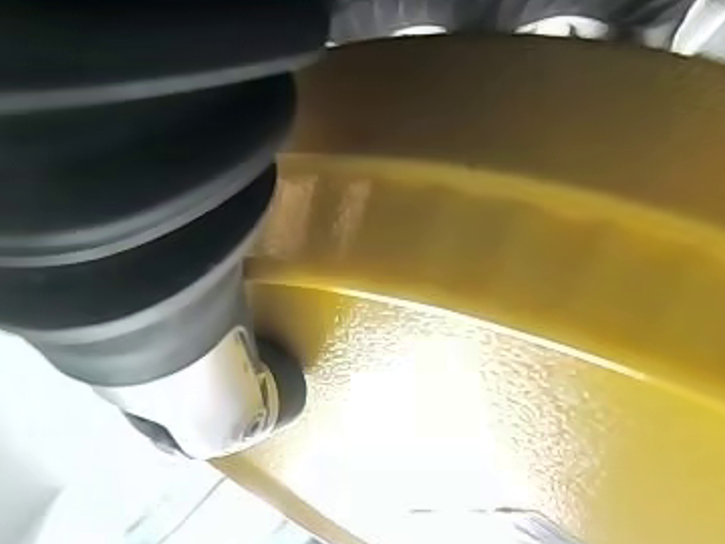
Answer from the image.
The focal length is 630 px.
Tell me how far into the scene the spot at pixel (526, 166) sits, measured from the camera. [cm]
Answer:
about 7.8 centimeters
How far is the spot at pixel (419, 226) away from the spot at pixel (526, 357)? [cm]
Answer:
about 4.1 centimeters
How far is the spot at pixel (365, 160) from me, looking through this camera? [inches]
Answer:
about 3.3 inches
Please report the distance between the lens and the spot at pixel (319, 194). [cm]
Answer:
about 8.9 centimeters
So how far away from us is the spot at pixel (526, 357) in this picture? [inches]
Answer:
about 4.3 inches
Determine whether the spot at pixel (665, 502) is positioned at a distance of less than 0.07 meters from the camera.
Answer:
no
